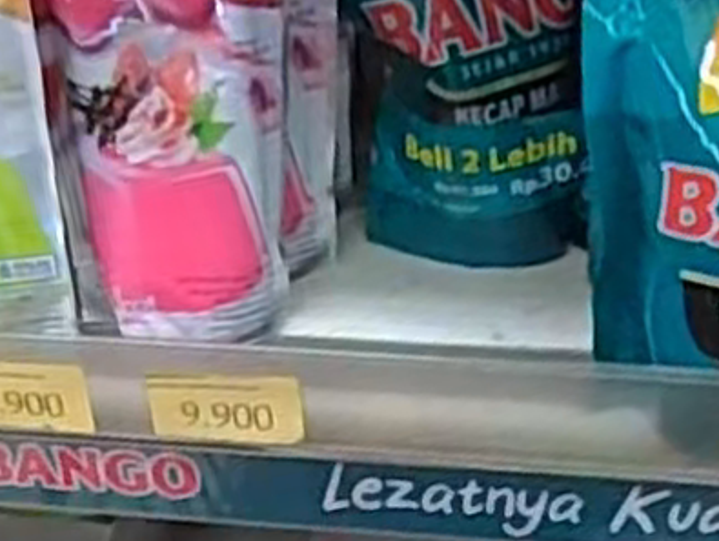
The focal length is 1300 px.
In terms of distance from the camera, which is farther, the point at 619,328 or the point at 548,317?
the point at 548,317

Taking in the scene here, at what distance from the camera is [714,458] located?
40.6 centimetres

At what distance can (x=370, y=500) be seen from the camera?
1.439 ft

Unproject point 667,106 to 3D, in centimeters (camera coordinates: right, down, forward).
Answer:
(8.3, -4.4, 36.1)

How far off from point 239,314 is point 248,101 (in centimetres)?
7.7

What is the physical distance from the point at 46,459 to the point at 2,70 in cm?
13.5

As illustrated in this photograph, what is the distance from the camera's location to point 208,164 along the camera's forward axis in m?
0.436

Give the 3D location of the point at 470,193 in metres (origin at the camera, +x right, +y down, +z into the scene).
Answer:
(0.040, -0.028, 0.479)

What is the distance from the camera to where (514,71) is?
453mm

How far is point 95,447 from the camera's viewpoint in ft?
1.463

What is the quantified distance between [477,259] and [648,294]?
10.7cm

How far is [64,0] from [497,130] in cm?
15.4

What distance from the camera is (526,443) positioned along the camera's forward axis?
423mm

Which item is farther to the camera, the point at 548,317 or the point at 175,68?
the point at 548,317

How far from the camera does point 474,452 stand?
425 mm

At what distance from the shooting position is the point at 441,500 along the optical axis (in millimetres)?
435

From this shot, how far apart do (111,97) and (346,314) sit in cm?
12.0

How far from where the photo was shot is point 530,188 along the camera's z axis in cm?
47.7

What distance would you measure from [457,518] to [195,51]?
17.8 cm

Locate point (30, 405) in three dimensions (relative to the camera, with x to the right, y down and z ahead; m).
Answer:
(-0.111, 0.046, 0.434)
